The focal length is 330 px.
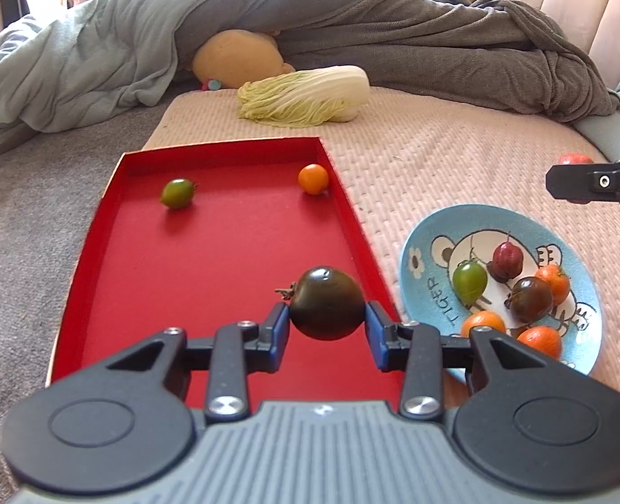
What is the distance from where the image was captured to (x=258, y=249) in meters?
0.29

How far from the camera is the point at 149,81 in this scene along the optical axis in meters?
0.50

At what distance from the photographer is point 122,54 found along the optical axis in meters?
0.49

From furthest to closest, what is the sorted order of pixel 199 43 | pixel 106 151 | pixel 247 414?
pixel 199 43, pixel 106 151, pixel 247 414

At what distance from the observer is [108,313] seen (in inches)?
9.30

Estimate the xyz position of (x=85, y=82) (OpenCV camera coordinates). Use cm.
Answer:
(-41.7, -29.8, 44.6)

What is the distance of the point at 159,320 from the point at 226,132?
293 millimetres

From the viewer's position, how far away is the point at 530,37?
0.52 metres

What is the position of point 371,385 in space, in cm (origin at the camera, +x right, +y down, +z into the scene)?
(4.1, 9.2, 21.3)

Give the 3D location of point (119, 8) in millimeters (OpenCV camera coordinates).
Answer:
(-396, -480, 453)

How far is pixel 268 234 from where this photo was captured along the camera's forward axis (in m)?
0.31

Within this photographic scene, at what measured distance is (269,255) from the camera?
290mm

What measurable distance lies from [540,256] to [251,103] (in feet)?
1.40

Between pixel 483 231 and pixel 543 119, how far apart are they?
504 millimetres

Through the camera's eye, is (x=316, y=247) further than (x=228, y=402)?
Yes

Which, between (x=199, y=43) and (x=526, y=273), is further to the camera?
(x=199, y=43)

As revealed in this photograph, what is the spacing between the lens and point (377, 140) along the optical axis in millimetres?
435

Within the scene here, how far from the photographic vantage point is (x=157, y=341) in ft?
0.29

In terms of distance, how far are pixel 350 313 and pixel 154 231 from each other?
236mm

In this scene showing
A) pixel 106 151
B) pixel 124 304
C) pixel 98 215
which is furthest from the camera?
pixel 106 151

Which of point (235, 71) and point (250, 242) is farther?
point (235, 71)

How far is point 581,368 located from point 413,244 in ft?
0.60

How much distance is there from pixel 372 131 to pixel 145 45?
45.1 centimetres
